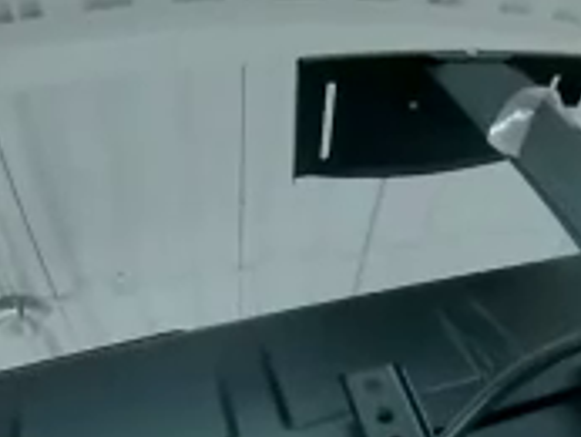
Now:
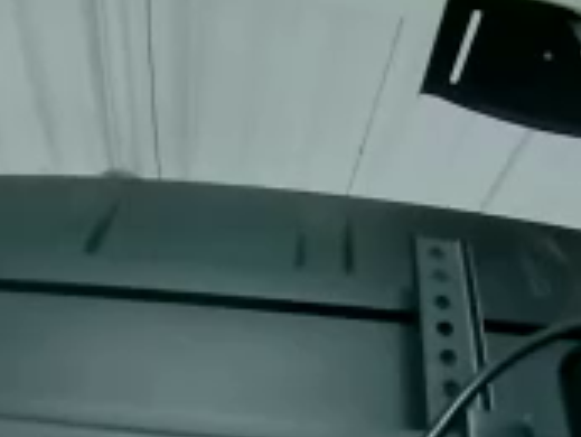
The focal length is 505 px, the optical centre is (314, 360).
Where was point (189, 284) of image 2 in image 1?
out of view
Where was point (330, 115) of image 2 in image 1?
[202, 178]
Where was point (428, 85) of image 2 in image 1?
[301, 166]
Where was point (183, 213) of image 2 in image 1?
[89, 403]
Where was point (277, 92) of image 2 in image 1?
[143, 171]
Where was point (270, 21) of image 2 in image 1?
[116, 104]
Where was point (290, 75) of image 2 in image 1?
[151, 151]
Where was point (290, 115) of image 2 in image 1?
[162, 189]
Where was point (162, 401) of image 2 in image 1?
out of view
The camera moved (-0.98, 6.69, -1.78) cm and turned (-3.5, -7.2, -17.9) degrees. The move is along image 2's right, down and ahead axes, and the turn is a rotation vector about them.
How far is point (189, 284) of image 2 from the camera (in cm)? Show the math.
In image 1: out of view, so can't triangulate
Depth by eye ≈ 27.2 cm
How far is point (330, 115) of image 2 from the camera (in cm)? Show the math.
In image 1: (202, 178)
Lens distortion: too large to triangulate
Depth by eye ≈ 162.5 cm
